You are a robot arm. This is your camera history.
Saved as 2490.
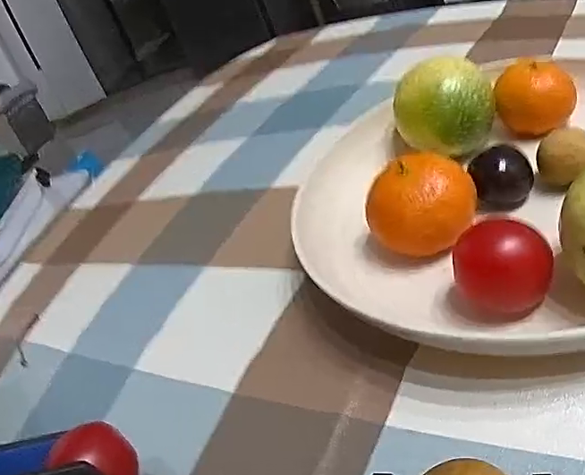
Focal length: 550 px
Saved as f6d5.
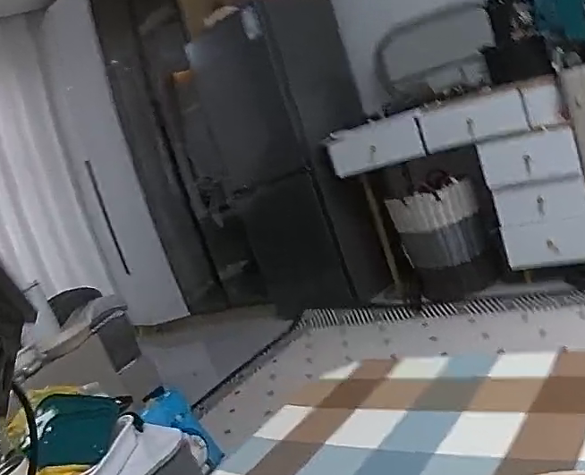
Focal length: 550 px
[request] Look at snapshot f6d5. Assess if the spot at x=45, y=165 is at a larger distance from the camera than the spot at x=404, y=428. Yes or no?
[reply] yes
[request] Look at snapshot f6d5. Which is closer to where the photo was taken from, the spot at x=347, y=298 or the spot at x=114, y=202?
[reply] the spot at x=347, y=298
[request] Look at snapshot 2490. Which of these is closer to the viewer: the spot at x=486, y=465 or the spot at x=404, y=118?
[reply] the spot at x=486, y=465
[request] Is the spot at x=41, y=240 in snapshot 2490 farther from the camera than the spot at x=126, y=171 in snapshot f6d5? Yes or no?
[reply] no
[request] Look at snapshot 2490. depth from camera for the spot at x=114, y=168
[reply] 20.4 in
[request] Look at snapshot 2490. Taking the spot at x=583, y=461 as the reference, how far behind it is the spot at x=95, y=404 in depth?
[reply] 4.8 in
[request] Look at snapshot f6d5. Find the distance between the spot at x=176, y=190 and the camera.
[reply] 127.6 in
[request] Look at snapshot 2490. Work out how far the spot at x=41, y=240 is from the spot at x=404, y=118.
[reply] 14.1 in
